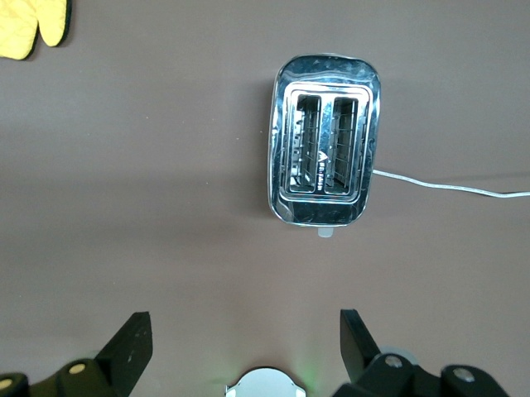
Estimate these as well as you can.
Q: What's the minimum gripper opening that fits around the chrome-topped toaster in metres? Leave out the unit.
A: 0.155
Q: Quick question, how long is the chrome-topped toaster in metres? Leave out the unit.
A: 0.243
